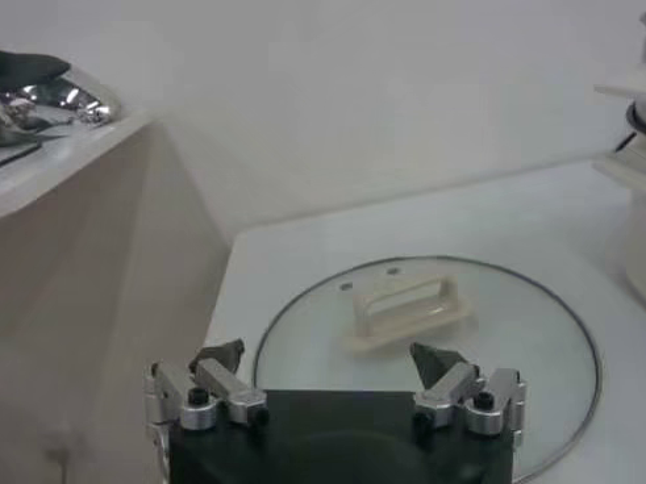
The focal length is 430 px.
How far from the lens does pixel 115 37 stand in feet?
1.78

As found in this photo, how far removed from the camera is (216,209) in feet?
2.15

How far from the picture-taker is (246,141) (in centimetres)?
61.0

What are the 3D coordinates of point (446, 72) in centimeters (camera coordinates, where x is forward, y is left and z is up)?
(58.3, -16.6, 22.6)

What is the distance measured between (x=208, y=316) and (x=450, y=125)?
49.3cm

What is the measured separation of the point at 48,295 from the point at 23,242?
9.9 centimetres

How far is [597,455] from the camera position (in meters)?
0.27

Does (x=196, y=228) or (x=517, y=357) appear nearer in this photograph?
(x=517, y=357)

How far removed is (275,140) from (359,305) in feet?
1.11

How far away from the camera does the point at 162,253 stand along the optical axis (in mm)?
683

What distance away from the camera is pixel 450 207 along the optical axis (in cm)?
59.5

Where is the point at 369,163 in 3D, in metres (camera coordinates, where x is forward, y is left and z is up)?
(0.635, -0.067, 0.114)

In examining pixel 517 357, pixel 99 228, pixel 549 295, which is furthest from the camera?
pixel 99 228

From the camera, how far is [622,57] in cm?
58.5

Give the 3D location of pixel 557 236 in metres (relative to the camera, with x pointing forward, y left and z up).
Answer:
(0.487, -0.261, 0.007)

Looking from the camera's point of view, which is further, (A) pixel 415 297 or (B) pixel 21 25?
(B) pixel 21 25

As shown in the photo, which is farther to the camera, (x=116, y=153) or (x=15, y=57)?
(x=116, y=153)

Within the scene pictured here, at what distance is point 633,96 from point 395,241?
1.001 ft

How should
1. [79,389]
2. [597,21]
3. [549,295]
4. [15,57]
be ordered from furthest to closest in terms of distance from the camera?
1. [79,389]
2. [597,21]
3. [15,57]
4. [549,295]

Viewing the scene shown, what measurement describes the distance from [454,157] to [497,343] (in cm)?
34.5

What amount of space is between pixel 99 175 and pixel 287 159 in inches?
10.82

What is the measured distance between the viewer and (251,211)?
2.162 feet

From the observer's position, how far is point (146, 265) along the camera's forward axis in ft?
2.26
